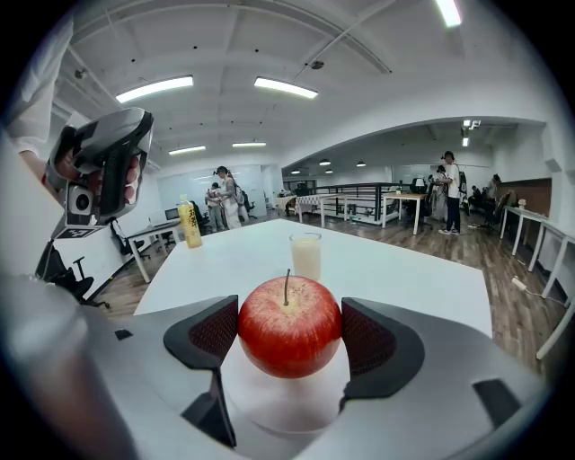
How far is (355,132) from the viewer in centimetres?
268.4

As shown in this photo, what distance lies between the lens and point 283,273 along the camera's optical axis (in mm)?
278

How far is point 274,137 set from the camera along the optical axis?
17.311 feet

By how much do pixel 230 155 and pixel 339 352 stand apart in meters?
6.117

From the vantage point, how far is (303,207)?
4.045 metres

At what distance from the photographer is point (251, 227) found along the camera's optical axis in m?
0.732

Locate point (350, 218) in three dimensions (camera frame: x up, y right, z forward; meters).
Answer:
(0.338, 1.732, 3.512)

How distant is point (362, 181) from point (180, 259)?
305.71 inches

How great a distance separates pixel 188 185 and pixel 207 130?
214.1 centimetres

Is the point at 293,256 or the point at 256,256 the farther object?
the point at 256,256

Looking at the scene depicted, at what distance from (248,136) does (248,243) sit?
604.1cm

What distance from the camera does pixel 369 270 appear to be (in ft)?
0.800

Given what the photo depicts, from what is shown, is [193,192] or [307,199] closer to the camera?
[307,199]

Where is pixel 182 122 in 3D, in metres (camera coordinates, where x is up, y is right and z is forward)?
(3.317, -3.214, 2.812)

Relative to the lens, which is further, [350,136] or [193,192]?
[193,192]

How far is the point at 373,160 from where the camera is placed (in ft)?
17.120

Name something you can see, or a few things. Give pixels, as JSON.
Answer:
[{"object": "plate", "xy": [278, 406]}]

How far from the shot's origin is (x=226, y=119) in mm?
3465
